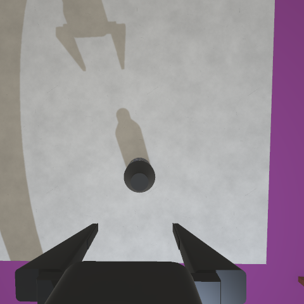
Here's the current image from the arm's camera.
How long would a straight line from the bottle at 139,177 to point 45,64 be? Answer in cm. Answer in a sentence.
I get 38.9 cm.

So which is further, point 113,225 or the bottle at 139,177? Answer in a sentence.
Point 113,225 sits farther back.

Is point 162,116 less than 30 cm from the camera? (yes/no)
no

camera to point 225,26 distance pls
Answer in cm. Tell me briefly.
Roughly 45.8 cm.

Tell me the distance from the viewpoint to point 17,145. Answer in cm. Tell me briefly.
Looks like 42.6 cm.

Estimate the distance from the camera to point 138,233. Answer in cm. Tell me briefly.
Roughly 45.6 cm from the viewpoint.

